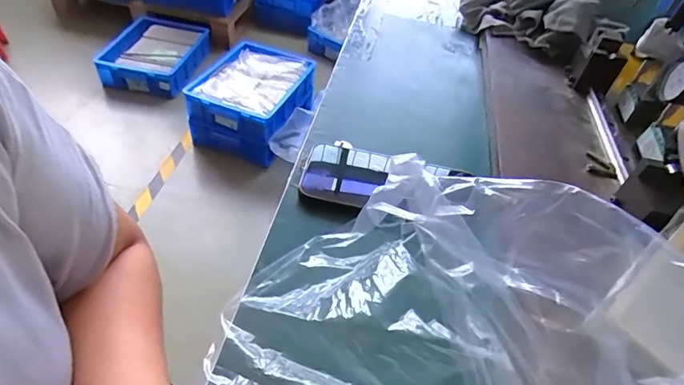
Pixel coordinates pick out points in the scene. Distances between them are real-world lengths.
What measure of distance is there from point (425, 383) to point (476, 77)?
433mm

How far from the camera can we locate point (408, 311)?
0.256 meters

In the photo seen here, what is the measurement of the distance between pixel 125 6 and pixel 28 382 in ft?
7.869

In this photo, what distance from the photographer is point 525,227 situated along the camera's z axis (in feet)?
0.858

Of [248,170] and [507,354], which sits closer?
[507,354]

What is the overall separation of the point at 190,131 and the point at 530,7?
1207 millimetres

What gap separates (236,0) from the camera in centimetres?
220.9

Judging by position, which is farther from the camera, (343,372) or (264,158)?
(264,158)

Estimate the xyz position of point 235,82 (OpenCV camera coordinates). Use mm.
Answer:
(-372, -383, 1555)

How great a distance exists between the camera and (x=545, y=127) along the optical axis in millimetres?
515

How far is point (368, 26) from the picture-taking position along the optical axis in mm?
676

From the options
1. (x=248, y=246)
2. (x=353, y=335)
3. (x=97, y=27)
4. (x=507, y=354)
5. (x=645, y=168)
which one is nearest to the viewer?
(x=507, y=354)

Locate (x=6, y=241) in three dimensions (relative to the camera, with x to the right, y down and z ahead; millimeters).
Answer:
(-162, 23, 215)

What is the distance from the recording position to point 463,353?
0.786ft

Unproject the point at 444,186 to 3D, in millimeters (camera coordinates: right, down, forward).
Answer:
(61, -4, 265)

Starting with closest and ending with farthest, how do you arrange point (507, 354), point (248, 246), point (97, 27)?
point (507, 354)
point (248, 246)
point (97, 27)

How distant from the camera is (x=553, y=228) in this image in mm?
257

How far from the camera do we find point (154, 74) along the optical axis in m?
1.747

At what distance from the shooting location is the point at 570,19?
57.3 cm

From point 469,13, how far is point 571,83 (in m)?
0.223

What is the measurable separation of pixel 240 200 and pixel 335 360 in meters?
1.298

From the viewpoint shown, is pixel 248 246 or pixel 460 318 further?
pixel 248 246

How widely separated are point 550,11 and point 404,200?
45.2 cm
